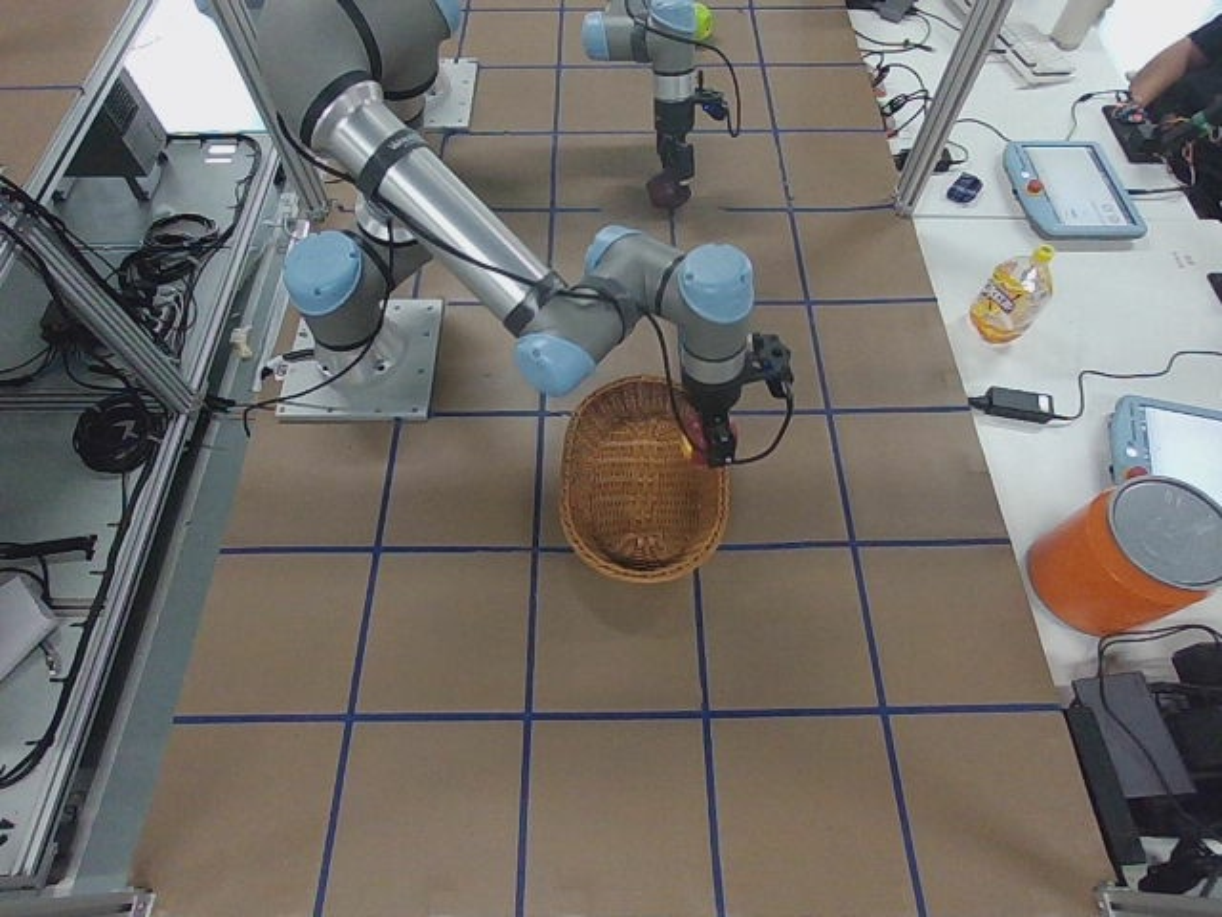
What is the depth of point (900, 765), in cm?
90.9
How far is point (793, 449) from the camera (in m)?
1.15
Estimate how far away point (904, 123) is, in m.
1.63
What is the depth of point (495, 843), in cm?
87.1
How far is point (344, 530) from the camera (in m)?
1.08
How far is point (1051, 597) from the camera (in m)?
1.06
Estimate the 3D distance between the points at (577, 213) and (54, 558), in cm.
156.0
